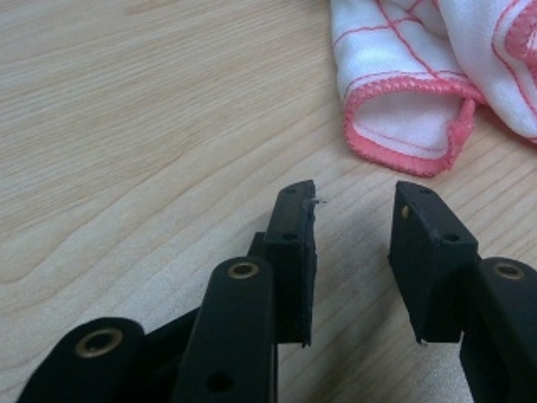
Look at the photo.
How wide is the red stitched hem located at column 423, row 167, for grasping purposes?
4.1 cm.
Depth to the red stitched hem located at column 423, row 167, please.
12.3 cm.
